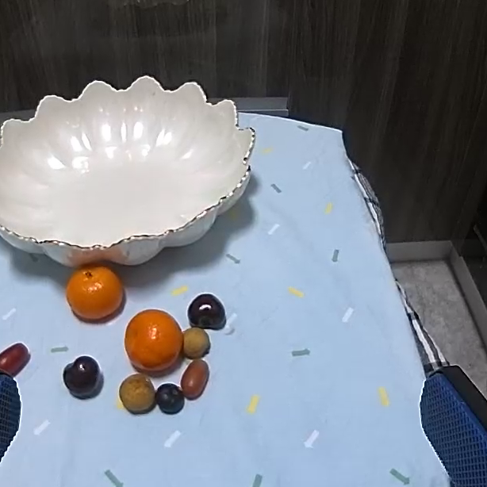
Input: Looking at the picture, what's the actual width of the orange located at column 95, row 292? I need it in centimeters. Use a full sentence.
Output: The physical width of the orange located at column 95, row 292 comes out to 4.9 cm.
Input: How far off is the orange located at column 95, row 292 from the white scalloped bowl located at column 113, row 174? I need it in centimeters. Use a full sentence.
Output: The real-world distance between the white scalloped bowl located at column 113, row 174 and the orange located at column 95, row 292 is approximately 19.7 cm.
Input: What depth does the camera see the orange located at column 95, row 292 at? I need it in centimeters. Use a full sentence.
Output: The orange located at column 95, row 292 appears at a camera distance of 38.7 cm.
